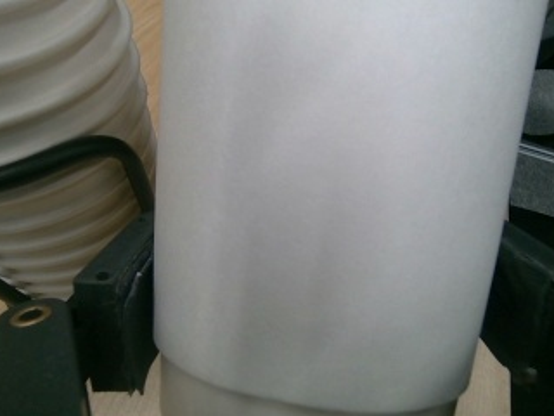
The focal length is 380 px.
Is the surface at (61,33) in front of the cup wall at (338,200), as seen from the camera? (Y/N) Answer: N
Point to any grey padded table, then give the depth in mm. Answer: grey padded table not found
